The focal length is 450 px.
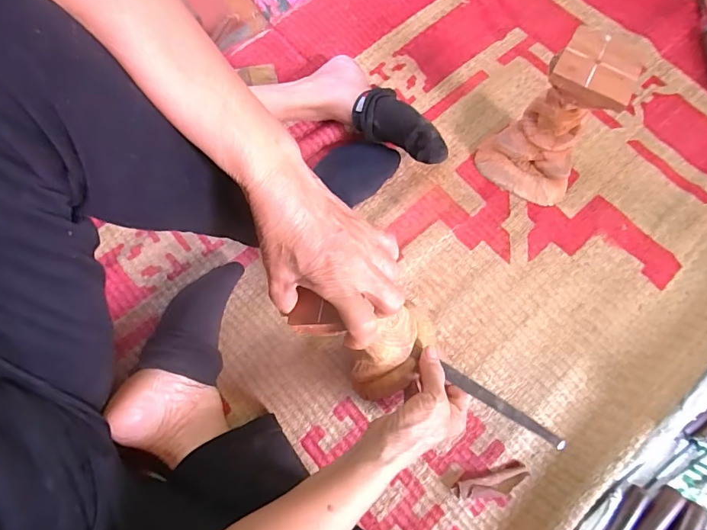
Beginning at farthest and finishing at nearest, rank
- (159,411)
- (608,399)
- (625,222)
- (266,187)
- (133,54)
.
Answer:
(625,222)
(608,399)
(159,411)
(266,187)
(133,54)

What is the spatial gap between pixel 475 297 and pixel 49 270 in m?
0.425

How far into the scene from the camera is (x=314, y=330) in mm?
360

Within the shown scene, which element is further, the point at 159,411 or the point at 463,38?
the point at 463,38

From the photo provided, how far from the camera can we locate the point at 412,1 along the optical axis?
0.673 m

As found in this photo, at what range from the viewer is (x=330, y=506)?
35.3 centimetres

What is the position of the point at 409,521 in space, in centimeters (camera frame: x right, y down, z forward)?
(5.8, 26.7, 46.5)

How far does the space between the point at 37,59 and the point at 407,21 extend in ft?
1.889

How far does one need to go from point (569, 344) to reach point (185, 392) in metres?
0.425

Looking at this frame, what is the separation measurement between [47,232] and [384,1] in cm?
60.1

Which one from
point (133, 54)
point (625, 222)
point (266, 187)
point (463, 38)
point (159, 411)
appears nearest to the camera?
point (133, 54)

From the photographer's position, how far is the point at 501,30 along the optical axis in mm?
664

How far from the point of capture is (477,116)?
0.622 meters

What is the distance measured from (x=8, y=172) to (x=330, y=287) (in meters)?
0.188

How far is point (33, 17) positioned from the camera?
0.678ft

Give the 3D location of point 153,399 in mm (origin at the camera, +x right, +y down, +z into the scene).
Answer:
(-191, 128, 435)

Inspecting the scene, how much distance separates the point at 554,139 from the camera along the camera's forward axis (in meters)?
0.539

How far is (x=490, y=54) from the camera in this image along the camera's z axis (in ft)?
2.145

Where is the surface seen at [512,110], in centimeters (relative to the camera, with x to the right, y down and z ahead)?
(22.2, -21.6, 62.9)

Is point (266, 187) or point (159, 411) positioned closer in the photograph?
point (266, 187)

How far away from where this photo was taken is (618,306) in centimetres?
53.2

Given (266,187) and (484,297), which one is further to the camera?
(484,297)

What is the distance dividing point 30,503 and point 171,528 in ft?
0.426
